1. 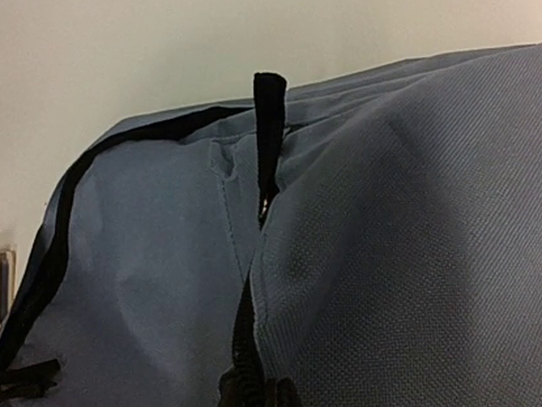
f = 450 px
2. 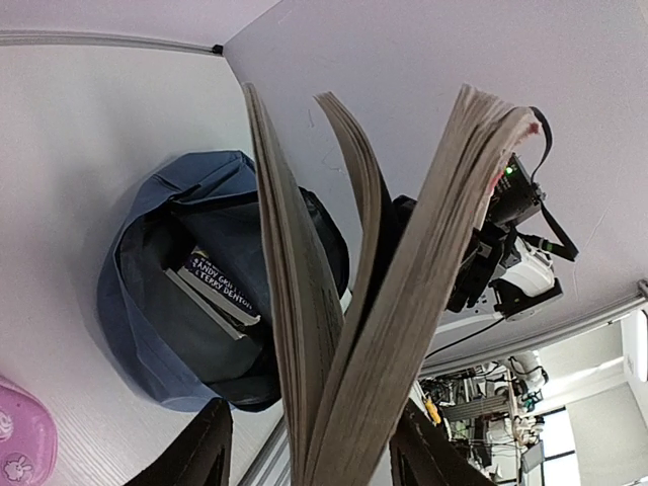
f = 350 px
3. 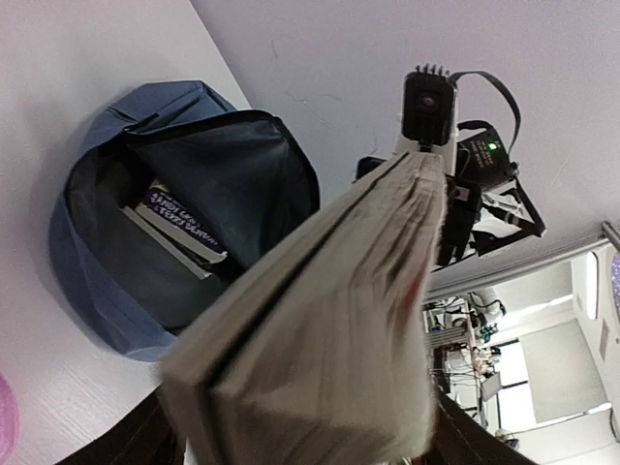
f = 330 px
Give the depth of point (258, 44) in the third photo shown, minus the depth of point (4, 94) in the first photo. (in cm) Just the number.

22.0

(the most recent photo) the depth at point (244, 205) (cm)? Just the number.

42.6

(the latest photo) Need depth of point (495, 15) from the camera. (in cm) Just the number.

50.9

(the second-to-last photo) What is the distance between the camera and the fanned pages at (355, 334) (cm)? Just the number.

8.4

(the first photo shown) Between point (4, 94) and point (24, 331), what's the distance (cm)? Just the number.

33.9

